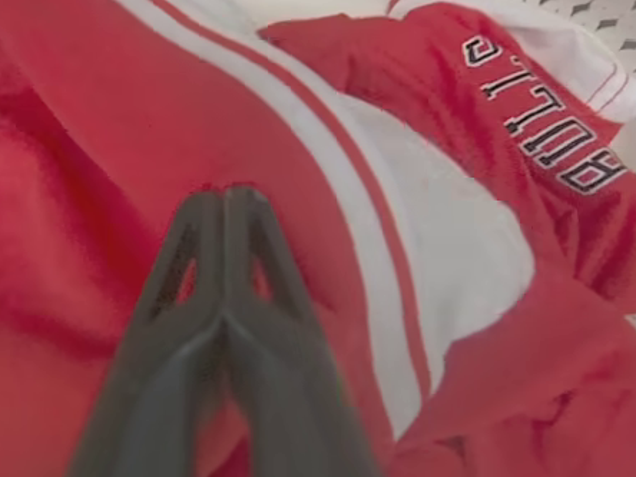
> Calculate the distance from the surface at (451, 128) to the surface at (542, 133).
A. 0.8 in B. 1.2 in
B. 1.2 in
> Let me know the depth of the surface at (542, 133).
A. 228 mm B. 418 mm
A. 228 mm
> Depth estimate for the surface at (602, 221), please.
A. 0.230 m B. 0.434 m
A. 0.230 m
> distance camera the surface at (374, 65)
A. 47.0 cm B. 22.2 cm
B. 22.2 cm
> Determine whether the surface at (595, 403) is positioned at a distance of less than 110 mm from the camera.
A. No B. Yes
A. No
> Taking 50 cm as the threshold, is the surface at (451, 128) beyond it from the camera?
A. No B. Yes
A. No
